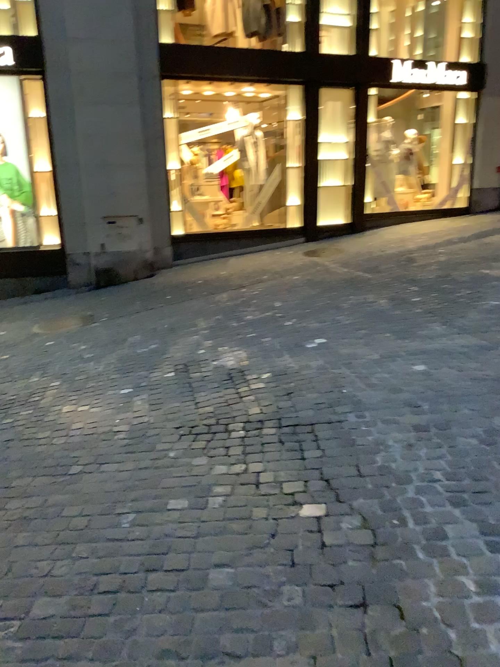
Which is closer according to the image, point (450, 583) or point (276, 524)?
point (450, 583)

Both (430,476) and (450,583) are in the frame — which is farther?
(430,476)

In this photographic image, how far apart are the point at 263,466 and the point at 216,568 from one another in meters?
0.79

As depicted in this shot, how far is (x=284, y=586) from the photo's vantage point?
6.21ft

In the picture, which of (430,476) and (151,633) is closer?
(151,633)

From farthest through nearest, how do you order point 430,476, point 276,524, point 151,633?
point 430,476 > point 276,524 > point 151,633

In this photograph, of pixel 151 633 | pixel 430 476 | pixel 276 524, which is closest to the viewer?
pixel 151 633

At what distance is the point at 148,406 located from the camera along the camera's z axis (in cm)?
375

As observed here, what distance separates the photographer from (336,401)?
3461mm

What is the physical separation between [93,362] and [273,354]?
1.60 metres

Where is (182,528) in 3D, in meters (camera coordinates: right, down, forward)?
(-0.28, 0.84, 2.29)

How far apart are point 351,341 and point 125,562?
289 cm

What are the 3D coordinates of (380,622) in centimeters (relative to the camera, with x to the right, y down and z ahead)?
(40, 91, 170)

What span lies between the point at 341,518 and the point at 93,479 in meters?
1.30

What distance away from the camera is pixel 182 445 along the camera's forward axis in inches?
122

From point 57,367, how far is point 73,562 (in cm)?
292

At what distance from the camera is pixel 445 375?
3.66 meters

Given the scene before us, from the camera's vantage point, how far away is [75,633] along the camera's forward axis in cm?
177

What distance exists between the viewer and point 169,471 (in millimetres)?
2814

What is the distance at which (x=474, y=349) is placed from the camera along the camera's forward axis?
161 inches

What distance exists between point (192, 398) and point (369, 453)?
4.71ft

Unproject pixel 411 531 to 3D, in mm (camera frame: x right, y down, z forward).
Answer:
(622, 785, 2111)

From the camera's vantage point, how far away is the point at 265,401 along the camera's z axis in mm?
3605
